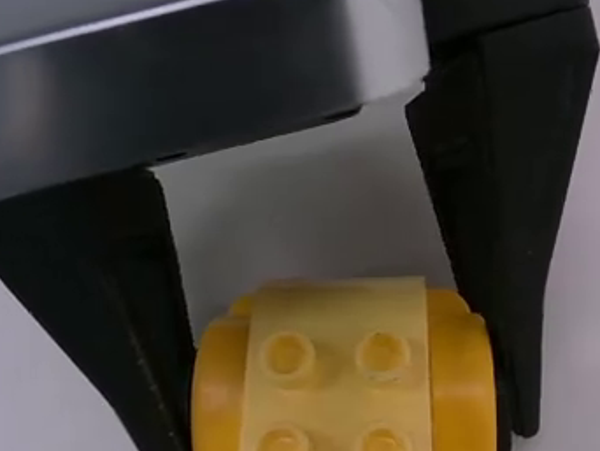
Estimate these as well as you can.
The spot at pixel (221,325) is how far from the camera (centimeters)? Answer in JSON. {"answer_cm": 12}
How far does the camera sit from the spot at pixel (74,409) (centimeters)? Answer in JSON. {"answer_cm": 16}
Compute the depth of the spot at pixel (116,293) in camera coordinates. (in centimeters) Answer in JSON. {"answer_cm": 11}
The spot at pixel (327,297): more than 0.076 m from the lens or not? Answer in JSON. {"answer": true}
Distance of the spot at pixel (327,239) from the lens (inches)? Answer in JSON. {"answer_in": 7}
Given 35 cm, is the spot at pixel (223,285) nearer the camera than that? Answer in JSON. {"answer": true}
